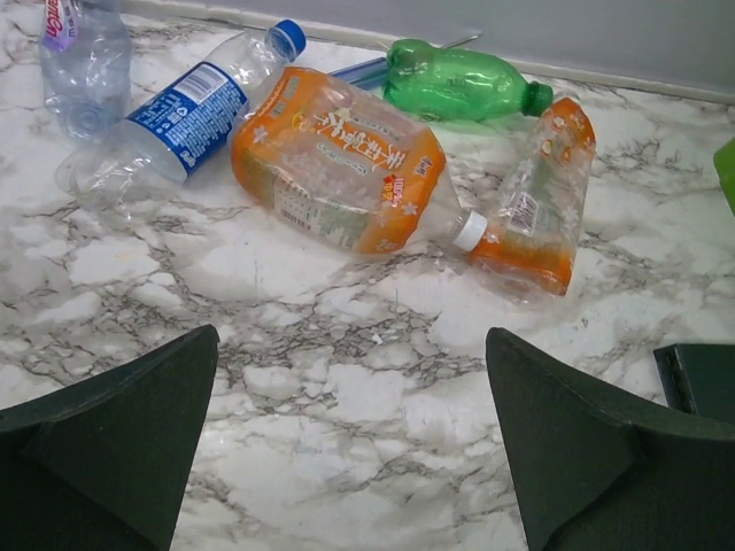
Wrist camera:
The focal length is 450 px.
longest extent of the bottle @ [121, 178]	23.0 cm.
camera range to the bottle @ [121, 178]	34.0 cm.
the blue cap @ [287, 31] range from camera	38.7 cm.
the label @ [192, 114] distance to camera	32.4 cm.
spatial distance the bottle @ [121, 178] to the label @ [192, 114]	7.6 cm.
